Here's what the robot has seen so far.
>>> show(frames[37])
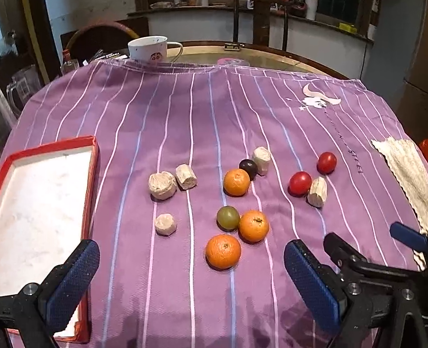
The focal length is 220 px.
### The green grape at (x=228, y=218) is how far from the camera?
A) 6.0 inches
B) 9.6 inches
B)

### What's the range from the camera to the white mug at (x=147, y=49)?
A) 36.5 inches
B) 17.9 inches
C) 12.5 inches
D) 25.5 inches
B)

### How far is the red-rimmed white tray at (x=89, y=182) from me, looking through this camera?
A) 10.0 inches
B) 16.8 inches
A)

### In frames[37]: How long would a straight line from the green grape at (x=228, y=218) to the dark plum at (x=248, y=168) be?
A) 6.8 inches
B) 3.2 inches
B)

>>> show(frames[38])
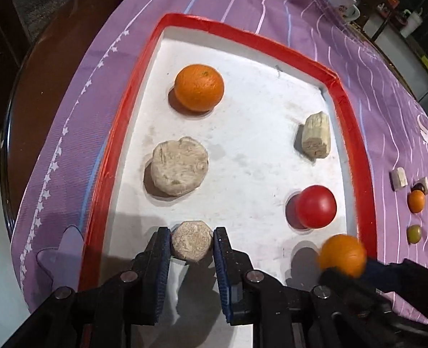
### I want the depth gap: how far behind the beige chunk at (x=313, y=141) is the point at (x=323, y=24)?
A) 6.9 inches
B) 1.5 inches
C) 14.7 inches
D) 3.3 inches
A)

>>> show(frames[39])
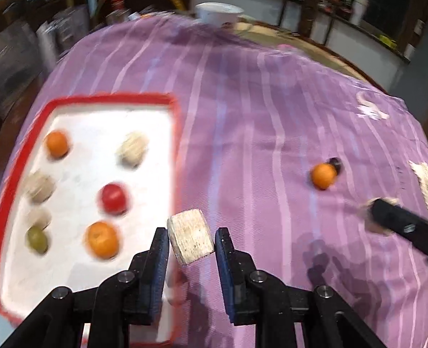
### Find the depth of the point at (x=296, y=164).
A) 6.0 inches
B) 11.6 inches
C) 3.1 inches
B)

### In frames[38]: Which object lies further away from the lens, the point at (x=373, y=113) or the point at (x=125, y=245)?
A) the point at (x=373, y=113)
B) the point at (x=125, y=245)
A)

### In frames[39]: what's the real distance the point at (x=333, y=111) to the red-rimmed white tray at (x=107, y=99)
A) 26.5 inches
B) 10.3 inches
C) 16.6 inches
C)

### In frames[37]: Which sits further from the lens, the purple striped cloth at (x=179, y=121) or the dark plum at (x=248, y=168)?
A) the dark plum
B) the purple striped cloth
B)

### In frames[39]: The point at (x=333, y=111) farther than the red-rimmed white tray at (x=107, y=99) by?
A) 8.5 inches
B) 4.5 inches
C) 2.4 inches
B)

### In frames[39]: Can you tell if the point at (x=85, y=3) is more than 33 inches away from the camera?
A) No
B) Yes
B)

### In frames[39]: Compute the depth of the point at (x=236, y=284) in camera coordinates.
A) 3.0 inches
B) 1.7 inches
A)

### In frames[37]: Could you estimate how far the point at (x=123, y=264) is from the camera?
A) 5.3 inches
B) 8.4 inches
B)

